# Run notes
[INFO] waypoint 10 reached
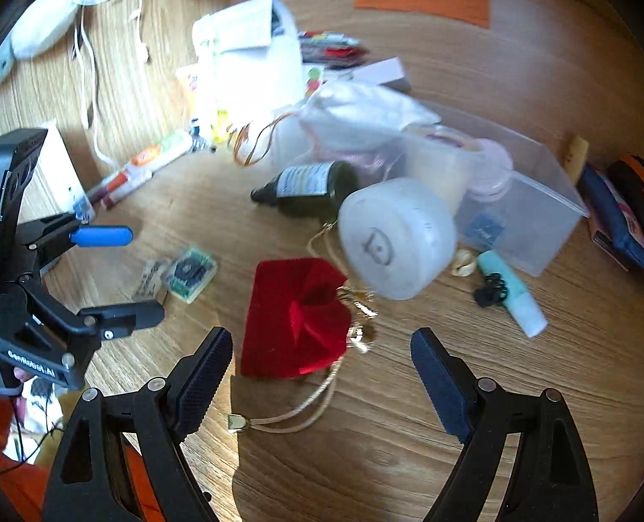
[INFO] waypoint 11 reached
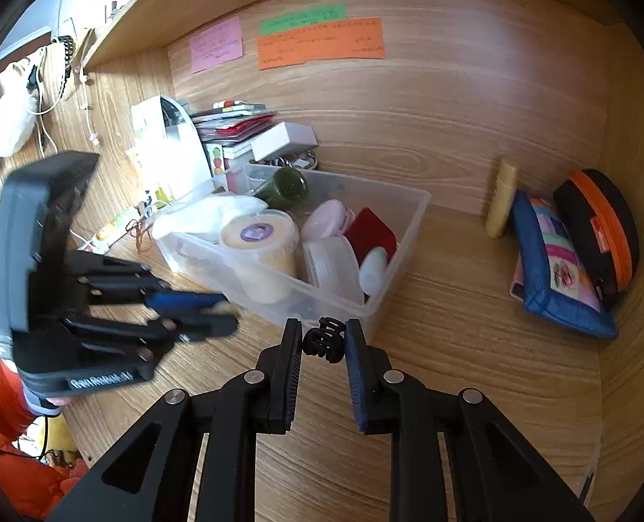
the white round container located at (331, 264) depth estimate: 0.17 m
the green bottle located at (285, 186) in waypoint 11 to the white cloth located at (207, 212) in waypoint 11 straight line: 0.08 m
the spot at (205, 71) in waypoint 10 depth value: 0.29 m
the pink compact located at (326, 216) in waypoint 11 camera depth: 0.24 m
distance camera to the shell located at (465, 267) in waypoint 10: 0.15 m
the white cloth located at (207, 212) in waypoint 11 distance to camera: 0.21 m
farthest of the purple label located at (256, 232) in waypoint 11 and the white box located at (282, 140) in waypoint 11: The white box
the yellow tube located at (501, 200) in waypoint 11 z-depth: 0.25 m
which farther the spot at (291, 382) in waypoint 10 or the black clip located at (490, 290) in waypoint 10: The black clip located at (490, 290) in waypoint 10
